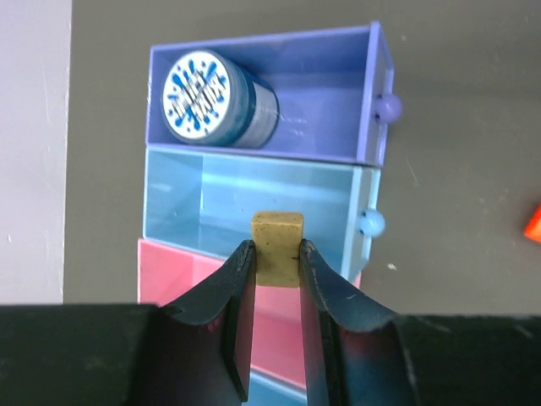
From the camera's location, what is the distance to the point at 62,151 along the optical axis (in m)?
0.41

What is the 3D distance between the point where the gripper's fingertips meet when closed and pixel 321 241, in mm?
132

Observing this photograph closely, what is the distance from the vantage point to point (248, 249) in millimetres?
126

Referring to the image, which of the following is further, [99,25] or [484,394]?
[99,25]

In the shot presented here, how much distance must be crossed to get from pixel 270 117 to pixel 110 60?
0.727 ft

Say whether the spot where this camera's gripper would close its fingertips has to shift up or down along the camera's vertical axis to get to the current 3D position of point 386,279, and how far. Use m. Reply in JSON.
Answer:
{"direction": "down", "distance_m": 0.040}

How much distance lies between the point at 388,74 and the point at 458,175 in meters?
0.09

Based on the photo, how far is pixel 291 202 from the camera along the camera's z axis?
0.931ft

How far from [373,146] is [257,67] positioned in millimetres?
116

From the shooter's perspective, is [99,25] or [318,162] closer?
[318,162]

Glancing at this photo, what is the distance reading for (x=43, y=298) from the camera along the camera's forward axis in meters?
0.43

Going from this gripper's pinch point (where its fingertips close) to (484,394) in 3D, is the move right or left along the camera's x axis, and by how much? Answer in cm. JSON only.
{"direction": "right", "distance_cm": 1.8}

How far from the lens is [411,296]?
0.821ft

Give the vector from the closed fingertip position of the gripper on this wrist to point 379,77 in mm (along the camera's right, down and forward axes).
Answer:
(60, -93, 43)

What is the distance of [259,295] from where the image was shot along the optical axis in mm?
306

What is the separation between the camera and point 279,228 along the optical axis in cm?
13.4

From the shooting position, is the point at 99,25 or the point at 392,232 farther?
the point at 99,25

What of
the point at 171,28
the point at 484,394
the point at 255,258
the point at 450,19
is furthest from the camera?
the point at 171,28

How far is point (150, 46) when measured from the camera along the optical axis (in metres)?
0.34

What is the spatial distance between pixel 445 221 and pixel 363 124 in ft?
0.35

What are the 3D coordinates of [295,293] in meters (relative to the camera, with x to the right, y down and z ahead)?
(0.018, 0.079, 0.290)

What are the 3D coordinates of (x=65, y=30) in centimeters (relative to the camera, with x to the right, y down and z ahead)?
(-24.5, -20.3, 38.3)

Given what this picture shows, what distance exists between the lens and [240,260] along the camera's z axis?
0.11 metres

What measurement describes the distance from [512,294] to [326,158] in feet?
0.53

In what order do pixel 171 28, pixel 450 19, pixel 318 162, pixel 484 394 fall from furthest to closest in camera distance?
pixel 171 28 > pixel 450 19 > pixel 318 162 > pixel 484 394

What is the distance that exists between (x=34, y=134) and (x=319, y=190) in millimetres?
340

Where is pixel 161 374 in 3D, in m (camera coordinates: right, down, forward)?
(-0.013, 0.020, 0.038)
